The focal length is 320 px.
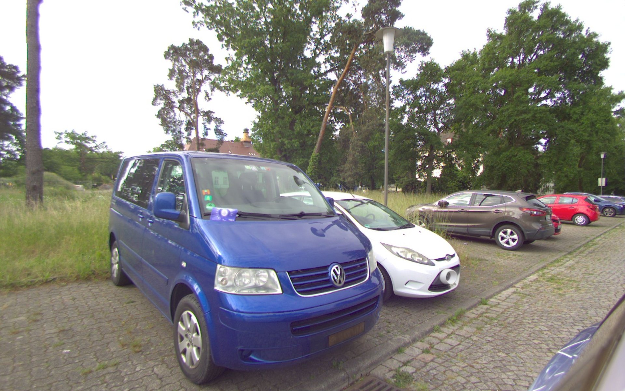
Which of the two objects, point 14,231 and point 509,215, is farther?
point 509,215

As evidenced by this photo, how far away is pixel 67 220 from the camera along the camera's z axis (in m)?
6.59

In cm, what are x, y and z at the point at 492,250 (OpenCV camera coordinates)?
(489, 149, 858)

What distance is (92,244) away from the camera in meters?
5.76

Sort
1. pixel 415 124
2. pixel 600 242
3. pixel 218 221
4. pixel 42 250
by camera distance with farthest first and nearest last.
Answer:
pixel 415 124
pixel 600 242
pixel 42 250
pixel 218 221

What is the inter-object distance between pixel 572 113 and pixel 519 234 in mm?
48773

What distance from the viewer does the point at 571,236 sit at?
37.0ft

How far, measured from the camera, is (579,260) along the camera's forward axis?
24.8ft

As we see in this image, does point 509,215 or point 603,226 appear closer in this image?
point 509,215

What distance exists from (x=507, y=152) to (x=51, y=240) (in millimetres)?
47822

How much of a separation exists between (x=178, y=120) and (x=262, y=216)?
155 feet

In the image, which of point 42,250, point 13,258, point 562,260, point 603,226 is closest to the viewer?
point 13,258

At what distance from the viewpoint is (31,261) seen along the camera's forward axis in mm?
5233

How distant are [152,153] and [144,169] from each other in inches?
10.9

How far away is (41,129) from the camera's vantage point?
12.0 meters

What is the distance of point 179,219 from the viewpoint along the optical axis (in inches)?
111

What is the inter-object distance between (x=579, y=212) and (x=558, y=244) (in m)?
8.72

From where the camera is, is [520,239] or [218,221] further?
[520,239]

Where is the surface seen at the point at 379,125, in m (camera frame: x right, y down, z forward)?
(7.00, -6.26, 32.04)

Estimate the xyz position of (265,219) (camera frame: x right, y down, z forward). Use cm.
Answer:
(-37, 23, 280)

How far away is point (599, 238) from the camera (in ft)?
36.9

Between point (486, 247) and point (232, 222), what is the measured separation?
8.54 metres

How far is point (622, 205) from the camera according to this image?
22032 millimetres
